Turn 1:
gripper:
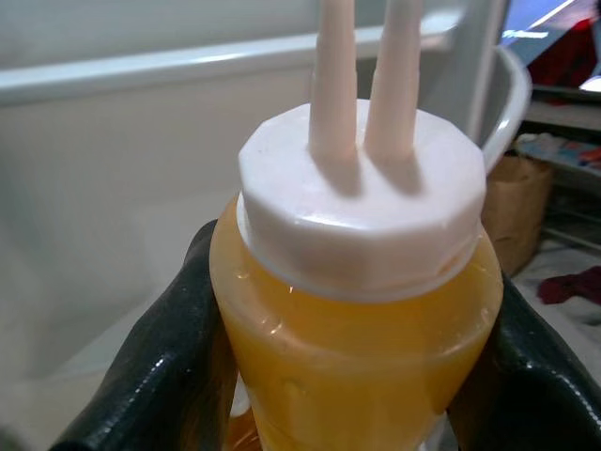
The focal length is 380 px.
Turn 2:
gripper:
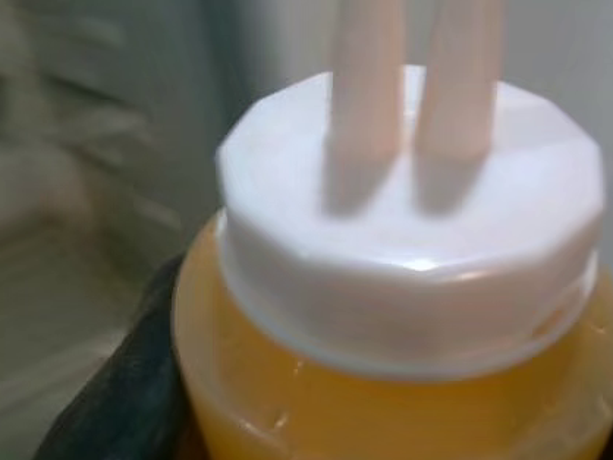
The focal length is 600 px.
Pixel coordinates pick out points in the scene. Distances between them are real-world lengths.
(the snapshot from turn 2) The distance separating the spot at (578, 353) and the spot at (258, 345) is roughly 3 cm.
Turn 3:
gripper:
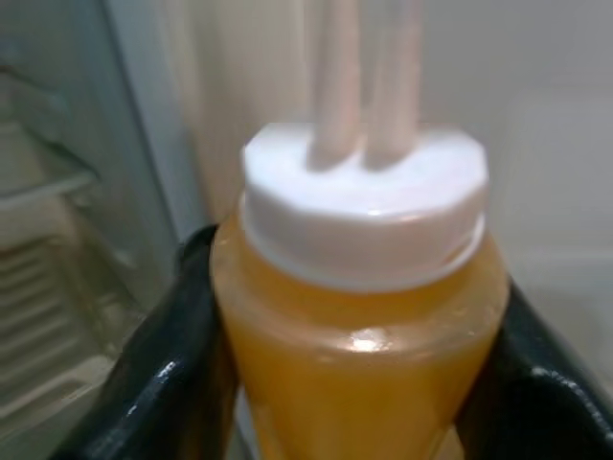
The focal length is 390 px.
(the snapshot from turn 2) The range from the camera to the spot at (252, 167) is 6 cm.
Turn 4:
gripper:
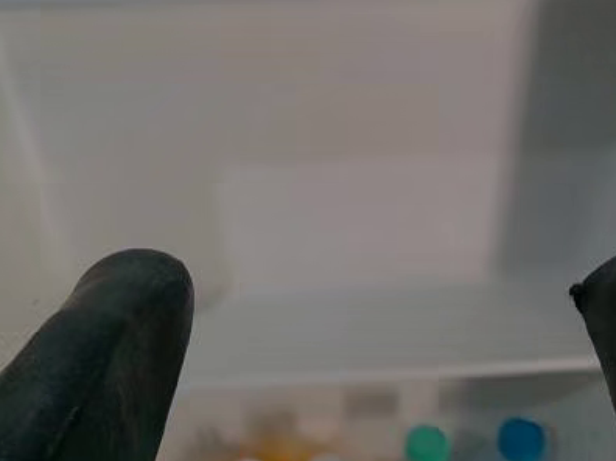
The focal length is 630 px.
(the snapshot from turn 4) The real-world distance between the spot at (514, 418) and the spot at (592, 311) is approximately 35 cm.
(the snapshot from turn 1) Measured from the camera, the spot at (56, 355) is 29 cm away.
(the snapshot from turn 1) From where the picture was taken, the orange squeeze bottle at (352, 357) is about 5 cm away.
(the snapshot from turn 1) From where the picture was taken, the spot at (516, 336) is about 6 cm away.
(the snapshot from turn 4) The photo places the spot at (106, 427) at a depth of 7 cm.
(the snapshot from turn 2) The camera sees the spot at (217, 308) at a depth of 6 cm.
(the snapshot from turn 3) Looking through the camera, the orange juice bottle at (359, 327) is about 5 cm away.
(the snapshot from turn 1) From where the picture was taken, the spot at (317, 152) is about 6 cm away.
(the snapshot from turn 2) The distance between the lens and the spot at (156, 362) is 6 cm.
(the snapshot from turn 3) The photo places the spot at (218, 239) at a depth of 7 cm.
